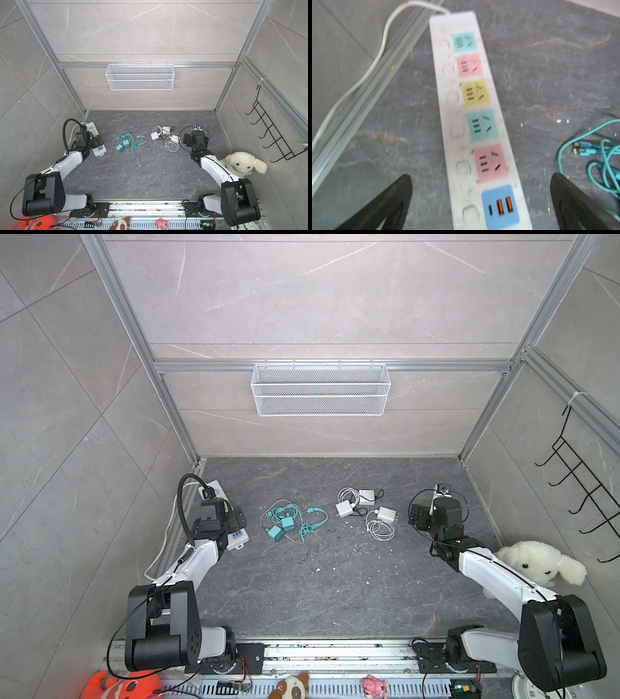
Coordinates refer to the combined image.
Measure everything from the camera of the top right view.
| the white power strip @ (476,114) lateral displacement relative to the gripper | Left: 0.005 meters |
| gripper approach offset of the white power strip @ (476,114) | 0.102 meters |
